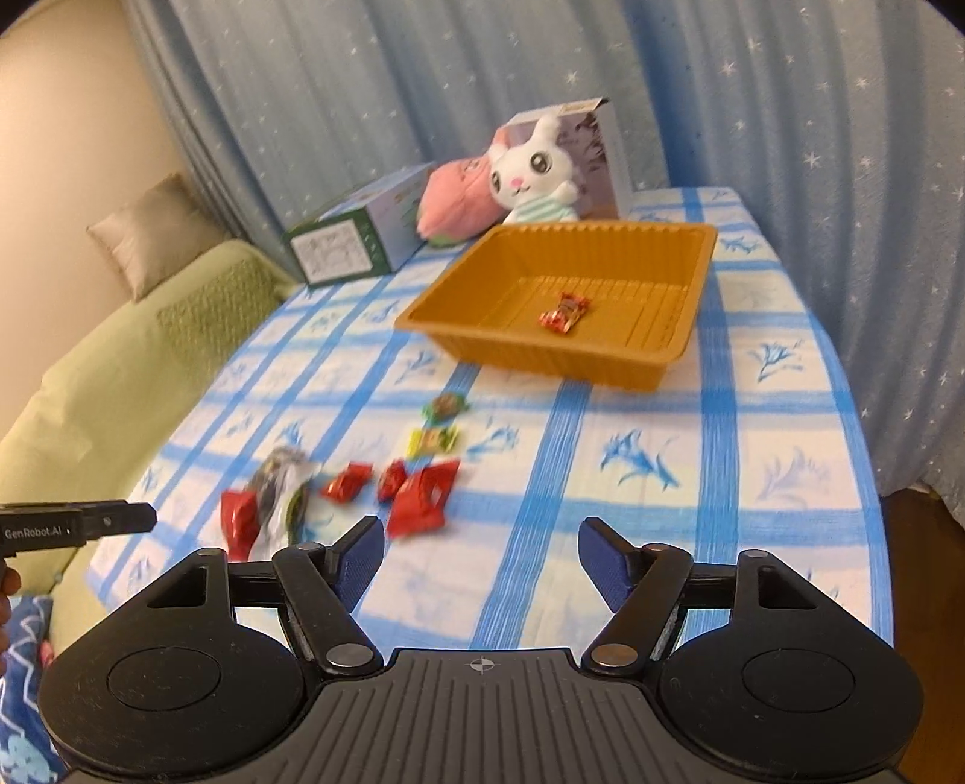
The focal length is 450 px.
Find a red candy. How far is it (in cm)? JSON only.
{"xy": [417, 507], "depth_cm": 31.1}
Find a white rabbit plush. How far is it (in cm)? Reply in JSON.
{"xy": [531, 178], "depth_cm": 50.7}
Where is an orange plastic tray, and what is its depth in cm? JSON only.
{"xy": [641, 276], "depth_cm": 44.9}
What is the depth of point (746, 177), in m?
0.593
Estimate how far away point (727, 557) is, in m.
0.232
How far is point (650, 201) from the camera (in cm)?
64.4
